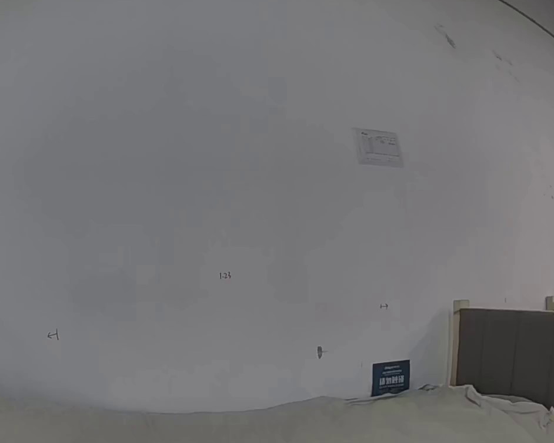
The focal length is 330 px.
- Estimate how far from the lens point (407, 318) is. [feet] Roughly is fine.
- 4 ft
- Depth to point (139, 140), please. [feet] Roughly is fine.
- 4 ft
- How far apart are point (192, 197) and point (407, 318) in real space, point to point in feet? Roughly is fine.
- 3 ft
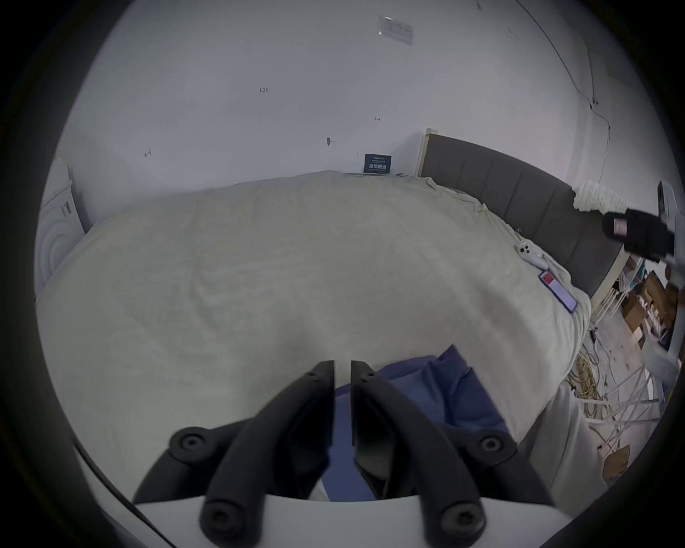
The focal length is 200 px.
- Estimate how far from the lens point (302, 311) is. [feet] Roughly is fine.
- 1 ft
- Depth to point (196, 282), please.
Options: 2 ft | 1 ft | 3 ft
- 1 ft
- How far apart are point (466, 260) and point (277, 167) in real space, point to point?
Options: 3 ft | 7 ft
- 3 ft
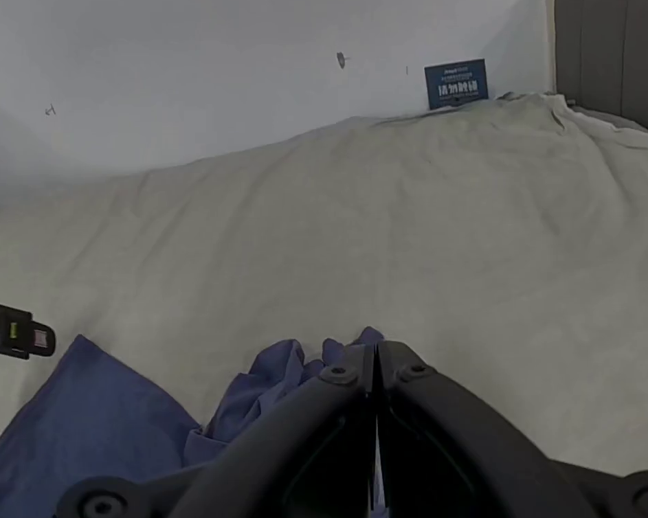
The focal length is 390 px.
- Estimate how far from the lens point (564, 396) is. [feet] Roughly is fine.
- 1 ft
- Depth to point (311, 158), please.
Options: 5 ft | 3 ft
- 3 ft
- How far apart are point (199, 119) and point (519, 275) in real space, point to point in feet? Roughly is fine.
- 3 ft
